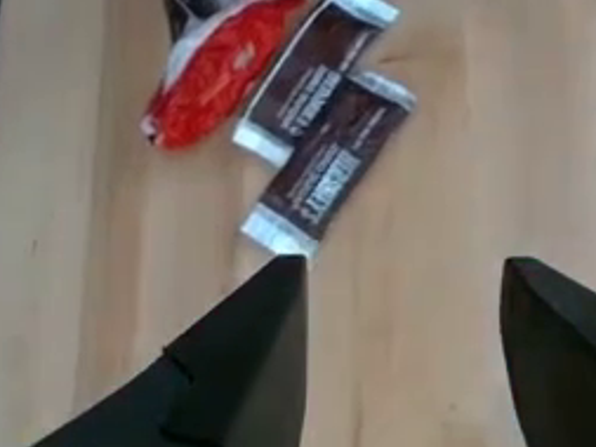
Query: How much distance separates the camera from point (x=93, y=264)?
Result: I'd say 32.0 cm.
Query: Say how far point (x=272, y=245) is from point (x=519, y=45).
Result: Close to 11.7 cm.
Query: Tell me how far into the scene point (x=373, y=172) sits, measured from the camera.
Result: Close to 28.3 cm.
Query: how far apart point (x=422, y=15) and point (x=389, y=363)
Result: That's roughly 13.3 cm.
